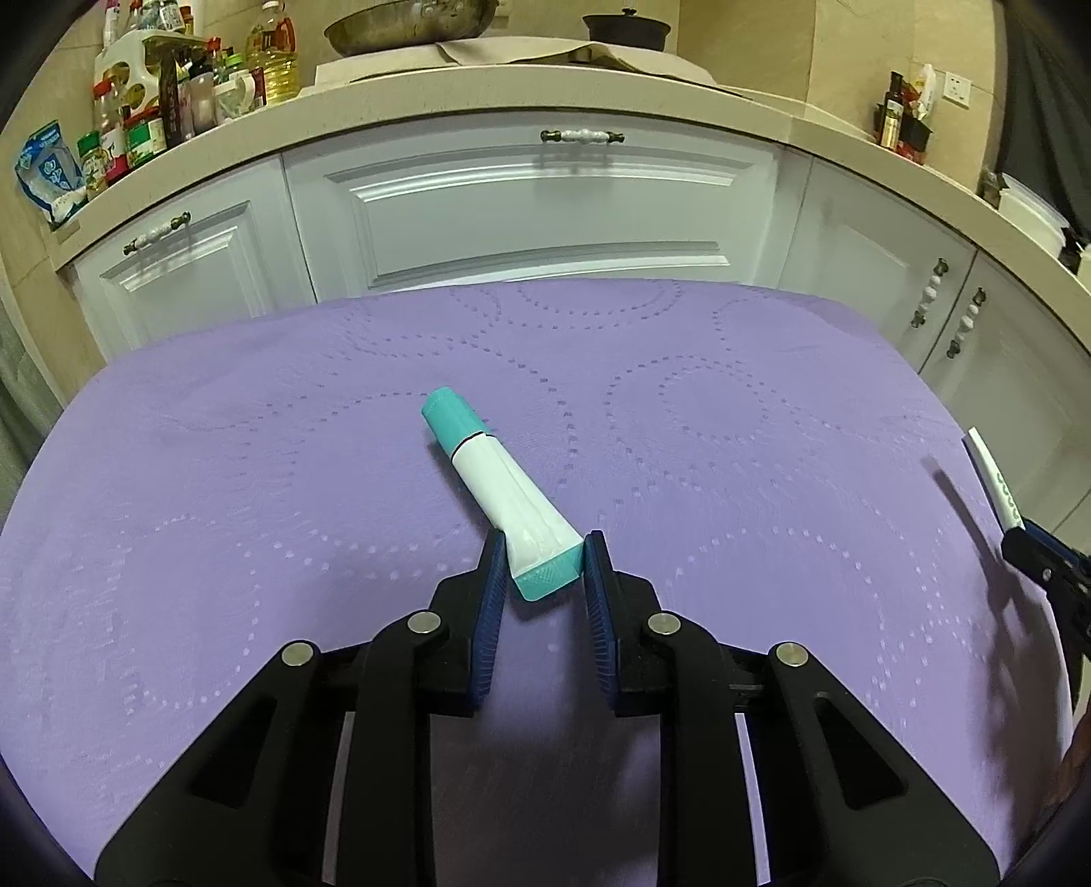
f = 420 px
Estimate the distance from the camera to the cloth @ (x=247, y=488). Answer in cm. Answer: 15.9 centimetres
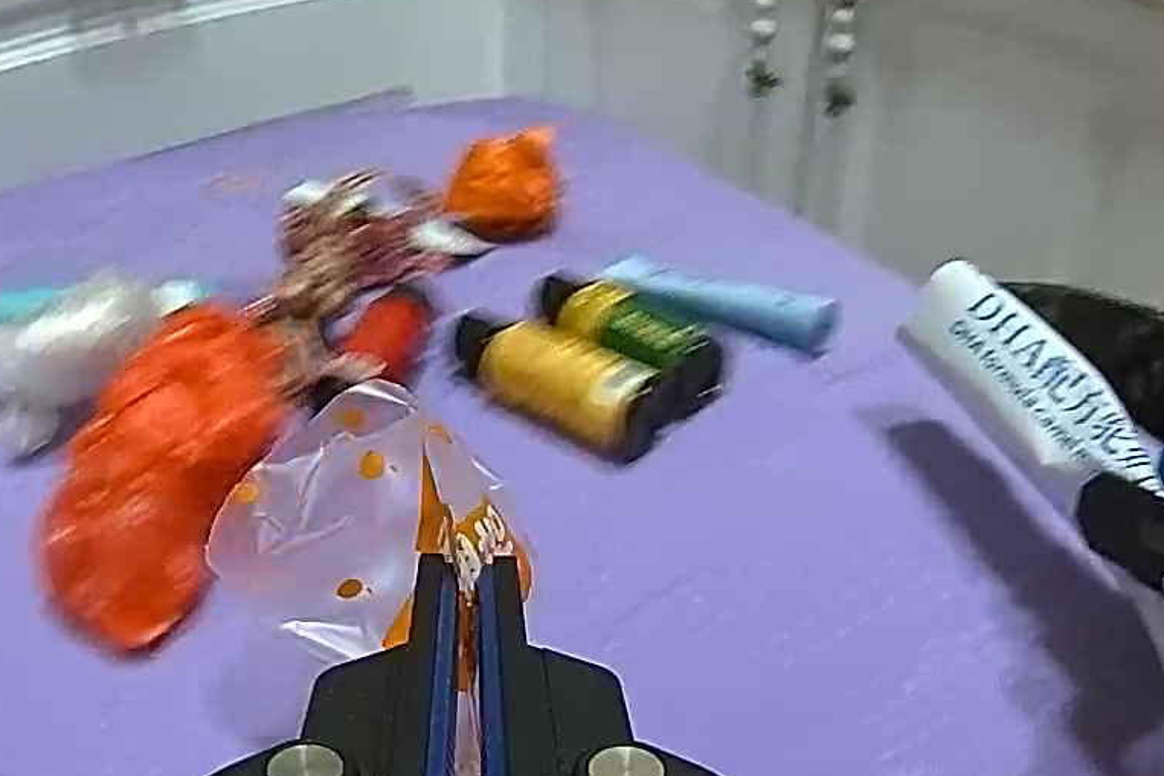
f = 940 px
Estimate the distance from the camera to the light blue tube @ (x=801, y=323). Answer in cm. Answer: 29.8 centimetres
